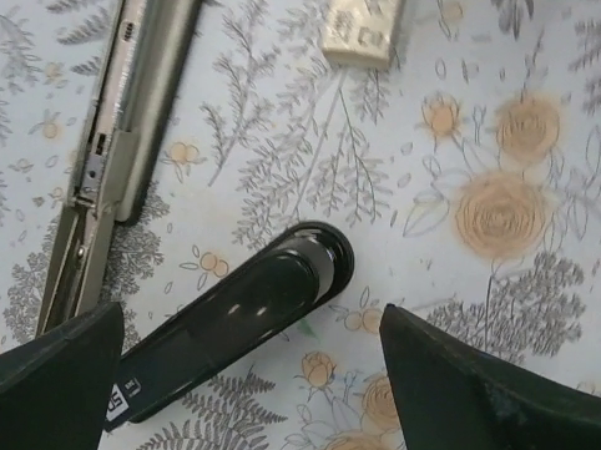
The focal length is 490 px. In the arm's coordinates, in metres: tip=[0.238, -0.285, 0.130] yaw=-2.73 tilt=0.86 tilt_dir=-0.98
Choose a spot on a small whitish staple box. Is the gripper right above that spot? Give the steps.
Small whitish staple box: at (359, 33)
Spot straight below the gripper: (277, 298)
Offset right in the picture ≈ 0.031 m
Offset up in the picture ≈ 0.116 m
Picture right, in the arm's axes = (cos(yaw), sin(yaw)) = (cos(-2.73), sin(-2.73)) = (-0.916, -0.400)
Picture up, in the arm's axes = (-sin(yaw), cos(yaw)) = (0.400, -0.916)
Move = offset right × picture right + offset up × picture up = 0.031 × (-0.916, -0.400) + 0.116 × (0.400, -0.916) = (0.018, -0.119) m
New position = tip + move = (0.238, -0.285) + (0.018, -0.119) = (0.256, -0.404) m
Distance to move = √(0.018² + (-0.119)²) = 0.120 m
Lined up (within 0.02 m)? 0.120 ≥ 0.02, so no
